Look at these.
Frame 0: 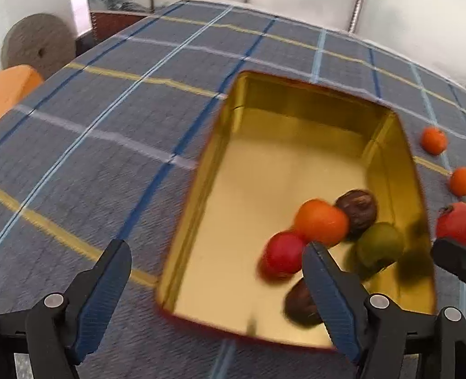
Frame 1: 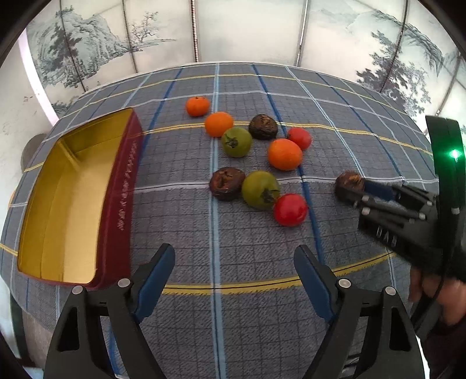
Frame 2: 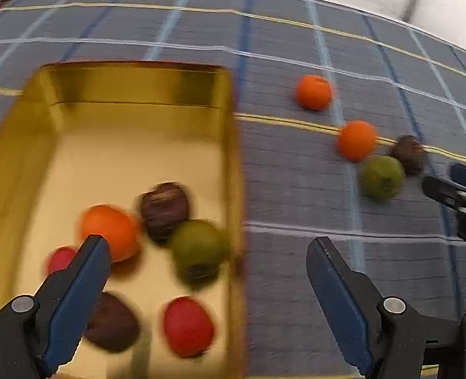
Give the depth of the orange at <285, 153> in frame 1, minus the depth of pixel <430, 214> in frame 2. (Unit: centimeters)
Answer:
-6.9
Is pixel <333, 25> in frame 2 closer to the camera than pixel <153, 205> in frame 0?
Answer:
no
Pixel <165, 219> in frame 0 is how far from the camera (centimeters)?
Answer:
21.3
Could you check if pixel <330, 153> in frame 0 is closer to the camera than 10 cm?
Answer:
no
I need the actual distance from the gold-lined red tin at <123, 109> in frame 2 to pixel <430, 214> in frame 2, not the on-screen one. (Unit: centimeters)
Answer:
29.7
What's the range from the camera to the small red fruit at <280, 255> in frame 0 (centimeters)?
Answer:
17.8
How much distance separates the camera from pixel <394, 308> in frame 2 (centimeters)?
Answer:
7.5
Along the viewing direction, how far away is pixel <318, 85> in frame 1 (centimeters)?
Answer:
36.1
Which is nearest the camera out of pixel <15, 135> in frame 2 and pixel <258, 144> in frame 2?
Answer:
pixel <15, 135> in frame 2
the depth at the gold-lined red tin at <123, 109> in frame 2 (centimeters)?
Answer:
27.0
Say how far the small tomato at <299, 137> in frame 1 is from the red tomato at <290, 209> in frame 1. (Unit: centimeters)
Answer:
10.4
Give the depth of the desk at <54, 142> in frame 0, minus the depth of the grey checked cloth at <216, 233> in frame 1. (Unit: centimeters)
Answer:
8.2
